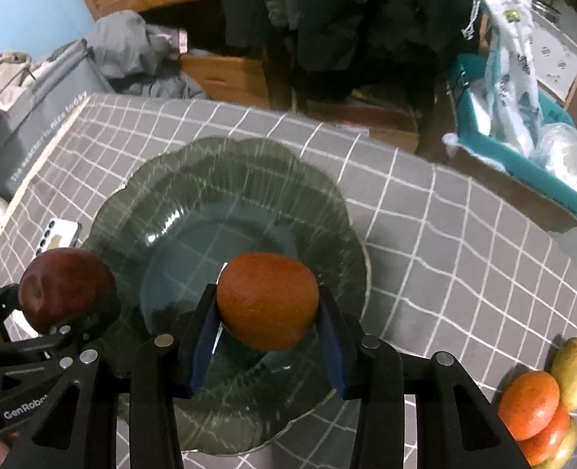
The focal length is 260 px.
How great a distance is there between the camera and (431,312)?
160 mm

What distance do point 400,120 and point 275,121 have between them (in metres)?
0.435

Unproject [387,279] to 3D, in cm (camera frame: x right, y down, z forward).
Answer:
(7.2, 3.2, 17.6)

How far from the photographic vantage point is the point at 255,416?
15.2cm

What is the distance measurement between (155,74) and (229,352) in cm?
78.1

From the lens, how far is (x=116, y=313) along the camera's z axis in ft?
0.424

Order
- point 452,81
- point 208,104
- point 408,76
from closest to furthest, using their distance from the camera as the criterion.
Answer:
point 208,104 → point 452,81 → point 408,76

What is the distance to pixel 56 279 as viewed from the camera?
10.3 centimetres

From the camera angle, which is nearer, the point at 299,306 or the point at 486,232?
the point at 299,306

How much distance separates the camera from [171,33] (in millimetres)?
576

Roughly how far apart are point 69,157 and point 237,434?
436 mm

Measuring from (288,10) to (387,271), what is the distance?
0.438m

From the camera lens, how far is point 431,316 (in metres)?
0.159

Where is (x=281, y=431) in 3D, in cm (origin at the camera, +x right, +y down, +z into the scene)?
(-0.1, 13.4, 13.9)

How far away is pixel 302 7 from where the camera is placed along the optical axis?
290 millimetres

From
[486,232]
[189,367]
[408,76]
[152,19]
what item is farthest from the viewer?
[152,19]

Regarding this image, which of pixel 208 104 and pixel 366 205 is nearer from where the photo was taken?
pixel 366 205

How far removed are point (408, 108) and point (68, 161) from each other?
743 mm

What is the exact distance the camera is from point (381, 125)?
547 millimetres

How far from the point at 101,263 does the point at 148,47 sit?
2.189 feet

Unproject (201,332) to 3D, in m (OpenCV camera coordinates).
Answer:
(-0.030, 0.034, 0.082)

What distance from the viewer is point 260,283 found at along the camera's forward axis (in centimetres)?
10.0

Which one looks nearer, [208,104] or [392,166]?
[392,166]
